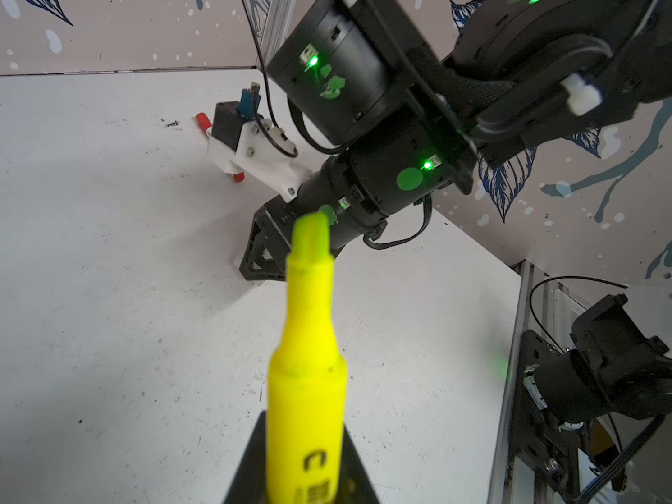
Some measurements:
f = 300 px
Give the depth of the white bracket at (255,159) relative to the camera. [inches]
Approximately 9.7 inches.
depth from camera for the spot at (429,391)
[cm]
Approximately 34.5 centimeters.
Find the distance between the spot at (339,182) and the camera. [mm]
Approximately 211 millimeters.
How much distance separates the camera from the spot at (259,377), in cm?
Approximately 26.5 centimeters.
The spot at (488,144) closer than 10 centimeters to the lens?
No.
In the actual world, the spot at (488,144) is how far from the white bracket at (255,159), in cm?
Approximately 16.6 centimeters.
